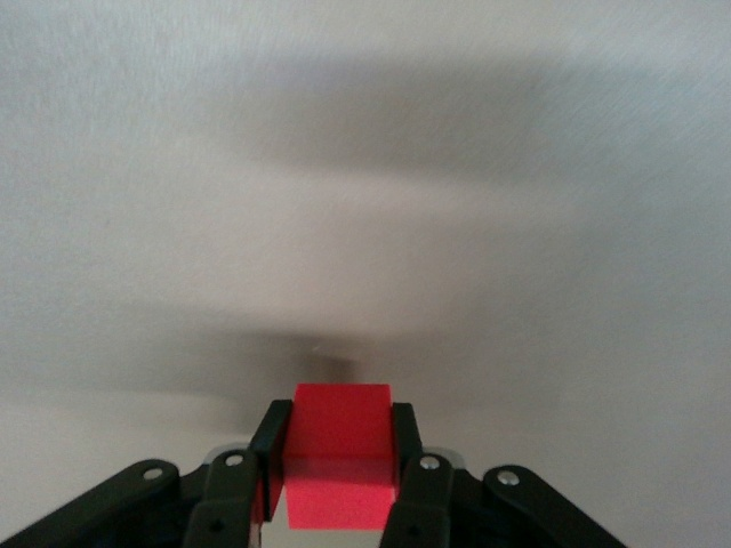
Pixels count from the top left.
What's the distance to the spot at pixel (42, 118) from the camera position? [mm] Tell me briefly.
The depth is 134 millimetres.

Locate the red cube and estimate the distance from the camera (mm).
(339, 457), 136 millimetres

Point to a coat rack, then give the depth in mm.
I'd need a view that shows the coat rack, and this one doesn't.

how far away is the spot at pixel (192, 339) from the camera in this shot
[mm] Tell me briefly.
Estimated at 168 millimetres.

